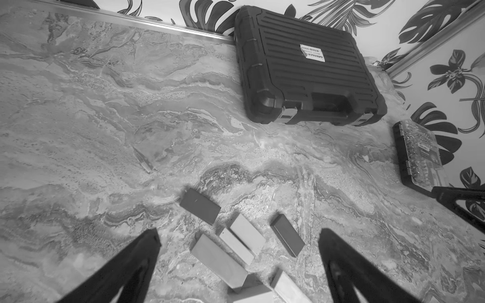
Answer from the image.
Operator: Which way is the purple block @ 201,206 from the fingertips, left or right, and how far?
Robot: 59 millimeters to the left.
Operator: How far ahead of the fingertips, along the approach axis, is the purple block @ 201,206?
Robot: ~135 millimeters.
